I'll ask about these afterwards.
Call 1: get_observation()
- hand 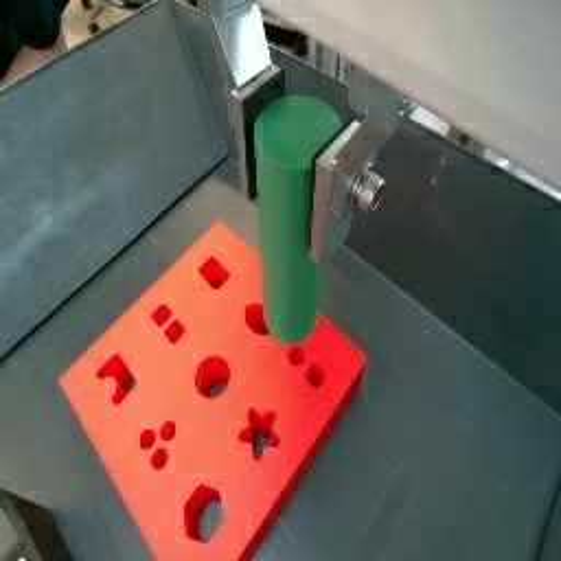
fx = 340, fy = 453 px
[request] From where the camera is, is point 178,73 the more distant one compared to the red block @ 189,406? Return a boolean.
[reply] True
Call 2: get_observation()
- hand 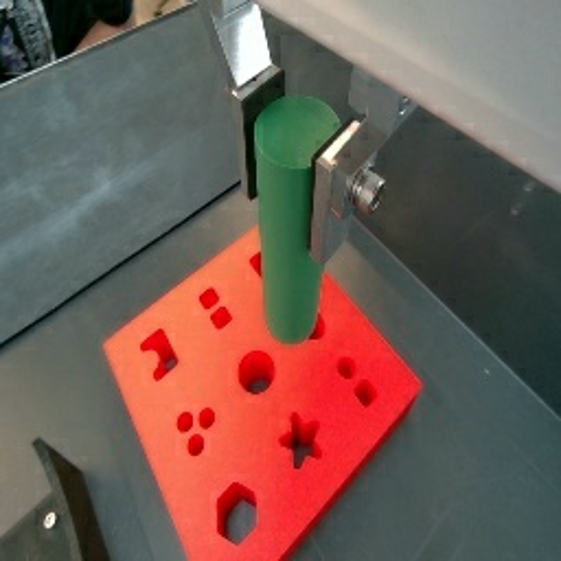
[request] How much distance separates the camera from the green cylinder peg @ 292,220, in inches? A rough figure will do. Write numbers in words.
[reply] Five inches.
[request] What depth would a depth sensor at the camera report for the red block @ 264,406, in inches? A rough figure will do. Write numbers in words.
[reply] Twelve inches.
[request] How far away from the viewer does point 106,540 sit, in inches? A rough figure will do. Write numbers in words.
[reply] Twelve inches.
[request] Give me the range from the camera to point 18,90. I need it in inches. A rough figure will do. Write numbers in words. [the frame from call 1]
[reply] Eighteen inches.
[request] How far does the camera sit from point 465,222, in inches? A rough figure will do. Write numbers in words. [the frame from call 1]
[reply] Thirteen inches.
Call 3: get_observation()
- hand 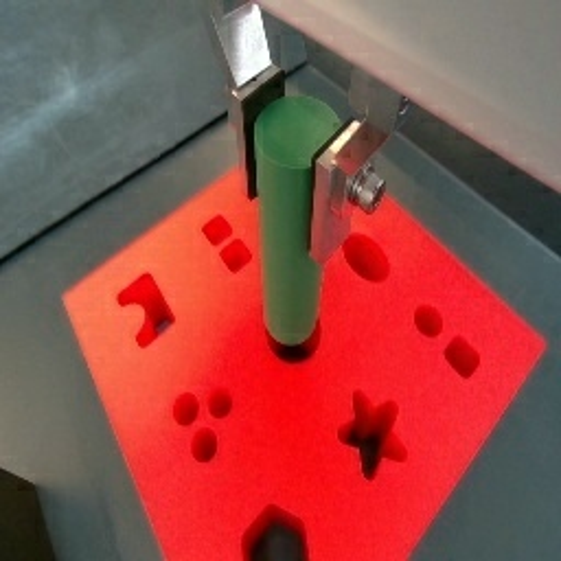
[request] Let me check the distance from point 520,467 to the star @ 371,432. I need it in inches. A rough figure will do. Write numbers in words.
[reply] Four inches.
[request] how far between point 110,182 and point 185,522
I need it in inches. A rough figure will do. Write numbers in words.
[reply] Eleven inches.
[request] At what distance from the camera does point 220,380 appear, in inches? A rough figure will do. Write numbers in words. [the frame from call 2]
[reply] Thirteen inches.
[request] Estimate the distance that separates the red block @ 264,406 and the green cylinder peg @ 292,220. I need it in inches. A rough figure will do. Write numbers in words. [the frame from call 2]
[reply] Eight inches.
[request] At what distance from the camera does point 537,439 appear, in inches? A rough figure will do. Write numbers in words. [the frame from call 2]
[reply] Thirteen inches.
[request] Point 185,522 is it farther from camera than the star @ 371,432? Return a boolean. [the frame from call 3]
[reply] False
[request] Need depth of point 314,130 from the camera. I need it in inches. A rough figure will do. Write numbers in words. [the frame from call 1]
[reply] Five inches.
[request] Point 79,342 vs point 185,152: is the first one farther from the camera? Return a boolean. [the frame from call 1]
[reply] False
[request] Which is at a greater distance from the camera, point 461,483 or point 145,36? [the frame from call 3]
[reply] Point 145,36.
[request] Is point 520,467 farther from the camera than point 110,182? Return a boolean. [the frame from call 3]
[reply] False
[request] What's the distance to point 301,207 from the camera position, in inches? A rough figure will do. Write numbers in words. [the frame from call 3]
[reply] Five inches.
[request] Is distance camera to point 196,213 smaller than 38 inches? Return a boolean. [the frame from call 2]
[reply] True
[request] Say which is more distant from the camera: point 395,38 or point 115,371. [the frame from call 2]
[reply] Point 115,371.
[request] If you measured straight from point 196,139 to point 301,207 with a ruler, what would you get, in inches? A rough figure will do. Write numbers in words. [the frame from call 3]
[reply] Twelve inches.
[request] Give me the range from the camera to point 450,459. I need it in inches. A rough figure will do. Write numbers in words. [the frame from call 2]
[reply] Thirteen inches.
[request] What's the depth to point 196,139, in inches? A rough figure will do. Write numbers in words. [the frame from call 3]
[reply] Sixteen inches.
